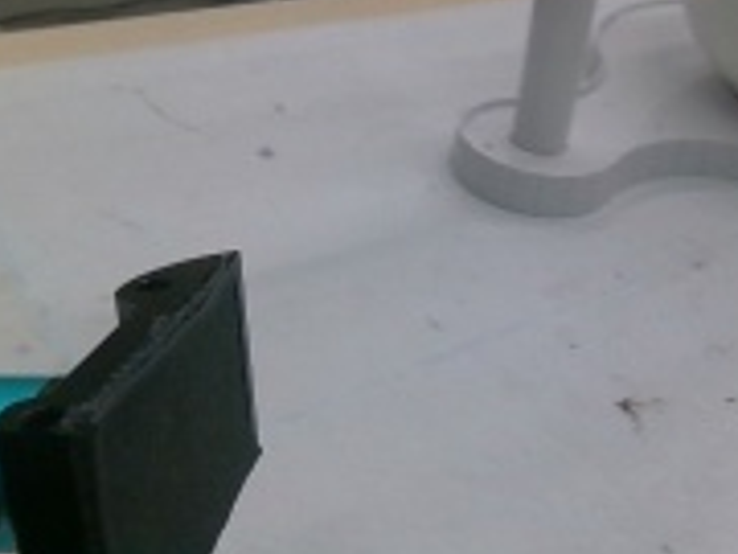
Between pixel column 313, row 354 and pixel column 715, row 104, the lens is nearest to pixel column 313, row 354.
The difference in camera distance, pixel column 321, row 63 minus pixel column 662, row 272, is 10.1 cm.
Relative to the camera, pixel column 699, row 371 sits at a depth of 23.9 cm.
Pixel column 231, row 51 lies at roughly 37.8 cm from the camera.
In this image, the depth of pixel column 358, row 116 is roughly 34.2 cm.
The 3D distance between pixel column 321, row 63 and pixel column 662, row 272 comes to 17.4 cm.
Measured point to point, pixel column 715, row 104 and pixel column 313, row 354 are 20.8 cm apart.
